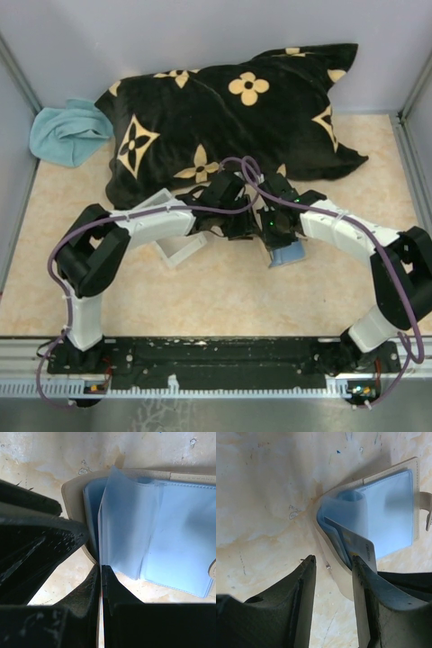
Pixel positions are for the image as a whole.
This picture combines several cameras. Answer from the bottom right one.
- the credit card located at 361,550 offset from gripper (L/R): 2.0 cm right
